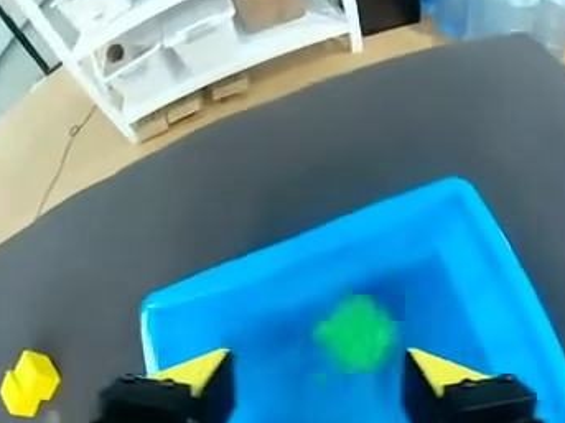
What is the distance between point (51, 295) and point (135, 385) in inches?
11.09

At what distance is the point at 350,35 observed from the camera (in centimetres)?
136.9

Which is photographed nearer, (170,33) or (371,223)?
(371,223)

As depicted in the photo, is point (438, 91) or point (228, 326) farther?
point (438, 91)

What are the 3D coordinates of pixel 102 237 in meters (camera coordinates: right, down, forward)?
(-0.168, 0.022, 0.294)

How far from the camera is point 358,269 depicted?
17.3cm

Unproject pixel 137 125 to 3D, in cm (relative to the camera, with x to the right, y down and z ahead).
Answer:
(-71.4, -41.8, 156.4)

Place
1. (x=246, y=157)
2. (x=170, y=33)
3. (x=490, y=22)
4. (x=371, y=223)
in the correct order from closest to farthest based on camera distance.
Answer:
(x=371, y=223)
(x=246, y=157)
(x=490, y=22)
(x=170, y=33)

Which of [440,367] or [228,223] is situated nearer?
[440,367]

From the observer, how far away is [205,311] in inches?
6.50

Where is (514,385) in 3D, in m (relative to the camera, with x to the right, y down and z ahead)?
(0.056, 0.043, 0.064)

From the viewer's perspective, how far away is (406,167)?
0.775 ft

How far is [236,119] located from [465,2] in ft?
4.380

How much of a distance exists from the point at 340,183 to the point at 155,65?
132.7 centimetres

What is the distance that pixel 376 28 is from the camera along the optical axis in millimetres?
1427

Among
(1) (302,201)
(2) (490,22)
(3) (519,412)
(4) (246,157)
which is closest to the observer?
(3) (519,412)

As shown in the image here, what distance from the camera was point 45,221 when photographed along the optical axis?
340 millimetres

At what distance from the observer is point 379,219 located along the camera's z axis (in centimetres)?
14.4

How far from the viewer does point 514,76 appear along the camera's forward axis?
249 millimetres

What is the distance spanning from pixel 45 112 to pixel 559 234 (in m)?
3.040

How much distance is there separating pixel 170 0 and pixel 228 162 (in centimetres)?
111.8

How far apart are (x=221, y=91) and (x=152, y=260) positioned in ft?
4.485

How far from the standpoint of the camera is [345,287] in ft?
0.611
